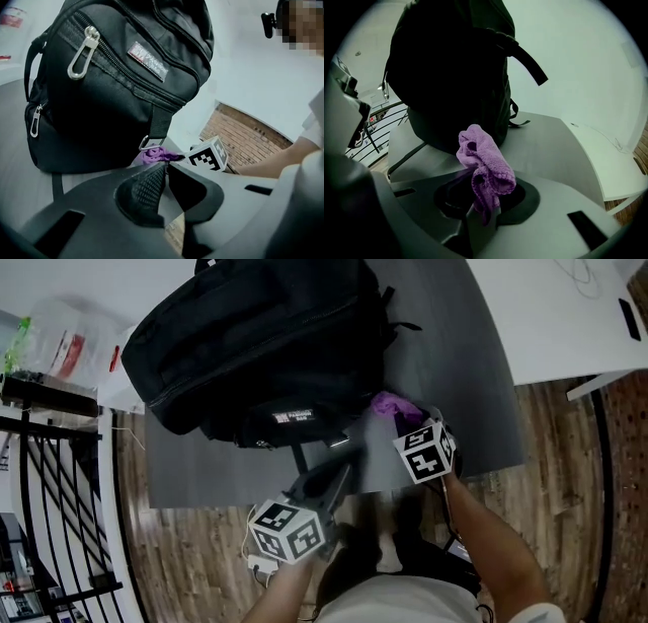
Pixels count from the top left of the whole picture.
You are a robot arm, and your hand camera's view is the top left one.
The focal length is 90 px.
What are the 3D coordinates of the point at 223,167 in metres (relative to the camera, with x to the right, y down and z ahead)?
(0.120, 0.077, 0.144)

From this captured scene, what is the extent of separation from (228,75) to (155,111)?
1.67 meters

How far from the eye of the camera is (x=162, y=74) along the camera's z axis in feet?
0.35

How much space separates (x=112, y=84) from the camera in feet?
0.22

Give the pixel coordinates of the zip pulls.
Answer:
(80, 51)

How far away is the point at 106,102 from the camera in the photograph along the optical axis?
0.07 m

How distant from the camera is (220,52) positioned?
869 mm

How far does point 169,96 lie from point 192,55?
97 millimetres

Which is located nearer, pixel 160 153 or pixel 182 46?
pixel 182 46

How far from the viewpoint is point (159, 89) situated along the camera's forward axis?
0.11 m

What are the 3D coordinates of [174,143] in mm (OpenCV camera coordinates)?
(88, 104, 633)

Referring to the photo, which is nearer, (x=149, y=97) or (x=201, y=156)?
(x=149, y=97)

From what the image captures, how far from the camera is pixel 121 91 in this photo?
2.96 inches

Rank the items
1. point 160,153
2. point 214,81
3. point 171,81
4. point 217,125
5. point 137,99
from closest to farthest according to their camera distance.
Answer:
point 137,99
point 171,81
point 160,153
point 214,81
point 217,125

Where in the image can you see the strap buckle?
(148, 143)

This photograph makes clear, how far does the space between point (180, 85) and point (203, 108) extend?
1.31 meters

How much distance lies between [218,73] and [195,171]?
1616 millimetres

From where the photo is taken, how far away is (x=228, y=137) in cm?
113.0

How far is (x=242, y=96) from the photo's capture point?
0.91 m
